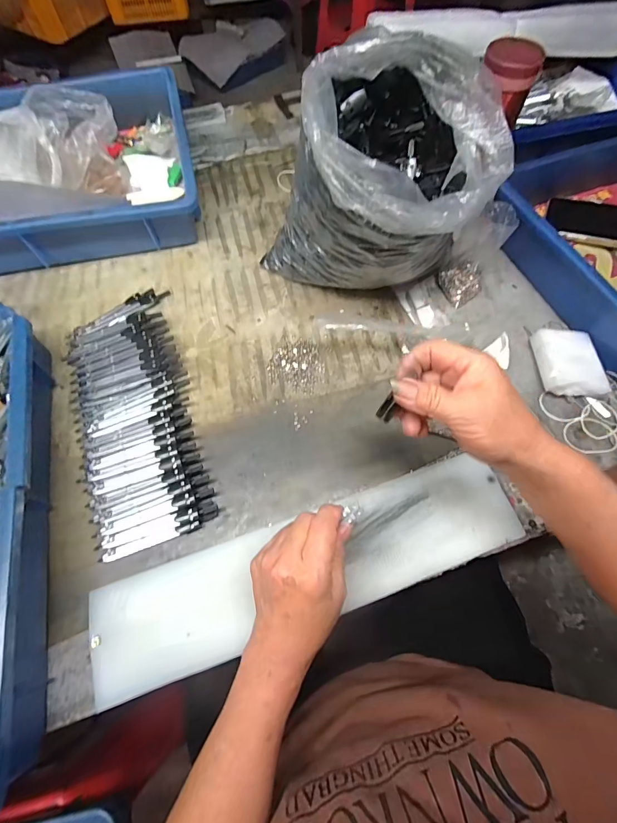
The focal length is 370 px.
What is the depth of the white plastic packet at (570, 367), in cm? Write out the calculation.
Edge pixels: (530, 336), (610, 392)
Real size ≈ 11.3 cm
Size in pixels = √((610 - 530)² + (392 - 336)²) = 98 px
Distance = focal length · real size / size in pixels = 370 · 11.3 / 98 = 42.7 cm
